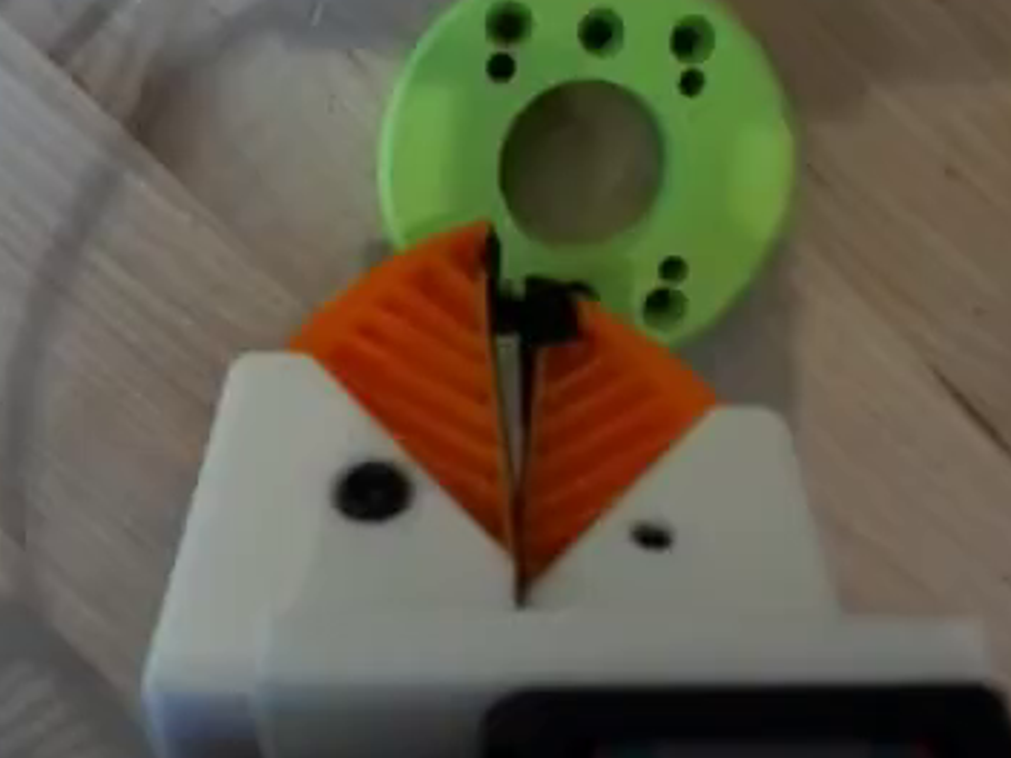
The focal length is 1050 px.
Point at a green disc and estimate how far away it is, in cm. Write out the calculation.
Pixel: (584, 18)
Edges: (408, 63), (788, 201)
Apparent size = √((788 − 408)² + (201 − 63)²) = 404 px
Physical size ≈ 8.5 cm
Distance = focal length × physical size ÷ apparent size = 1050 × 8.5 ÷ 404 = 22.1 cm
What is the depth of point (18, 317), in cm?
24.0
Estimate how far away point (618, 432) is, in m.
0.17
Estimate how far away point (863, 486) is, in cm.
25.3
